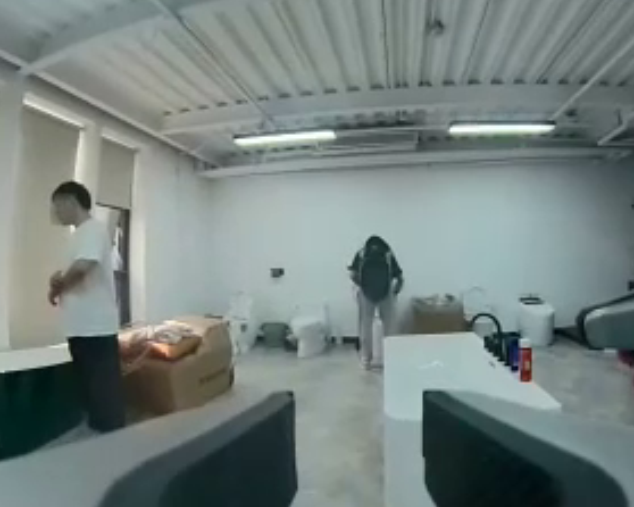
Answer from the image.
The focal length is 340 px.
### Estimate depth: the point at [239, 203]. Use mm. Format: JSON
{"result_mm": 5032}

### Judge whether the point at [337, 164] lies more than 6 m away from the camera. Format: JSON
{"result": false}

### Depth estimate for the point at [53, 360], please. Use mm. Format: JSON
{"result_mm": 1993}

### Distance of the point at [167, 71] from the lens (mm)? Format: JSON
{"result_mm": 2753}

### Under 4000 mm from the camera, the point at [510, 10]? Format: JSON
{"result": true}

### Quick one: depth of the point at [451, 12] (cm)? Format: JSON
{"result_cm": 193.7}

